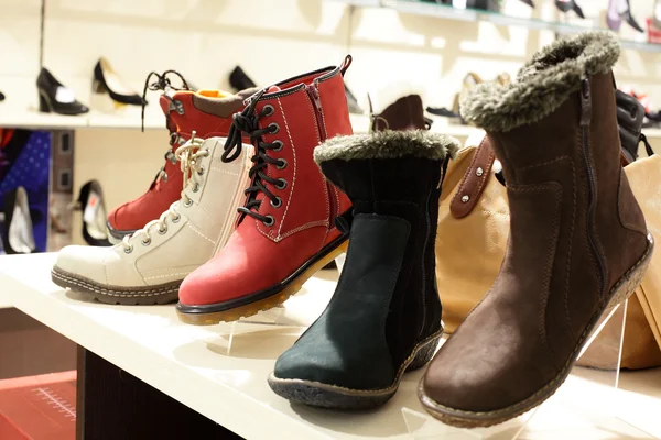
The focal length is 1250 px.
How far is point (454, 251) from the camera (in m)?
1.130
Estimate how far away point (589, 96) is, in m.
0.875
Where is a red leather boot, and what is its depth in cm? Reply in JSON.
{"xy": [278, 201], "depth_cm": 107.8}
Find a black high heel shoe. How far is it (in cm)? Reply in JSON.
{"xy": [93, 215], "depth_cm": 242.9}
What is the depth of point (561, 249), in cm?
89.2
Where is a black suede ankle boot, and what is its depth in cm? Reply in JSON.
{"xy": [375, 274], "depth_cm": 94.5}
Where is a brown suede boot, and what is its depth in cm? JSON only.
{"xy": [544, 238], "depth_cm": 89.2}
